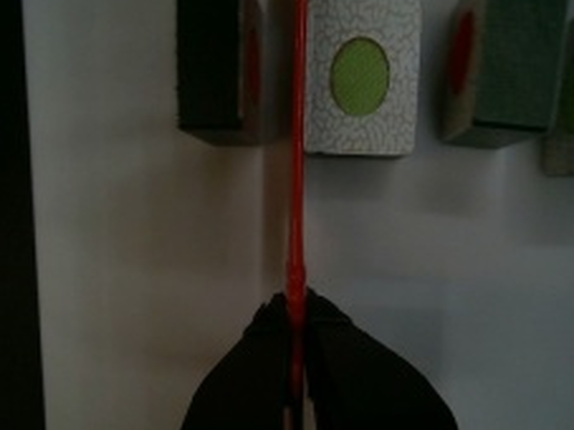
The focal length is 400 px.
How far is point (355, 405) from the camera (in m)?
0.078
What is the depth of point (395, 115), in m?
0.117
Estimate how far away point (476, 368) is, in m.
0.147
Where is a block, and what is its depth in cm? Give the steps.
Pixel: (362, 51)
Opposite edges: (309, 72), (418, 77)
Size in pixels = sqrt((418 - 309)^2 + (77 - 72)^2) = 109 px
True size ≈ 3.2 cm
Depth = focal length * true size / size in pixels = 400 * 3.2 / 109 = 11.7 cm
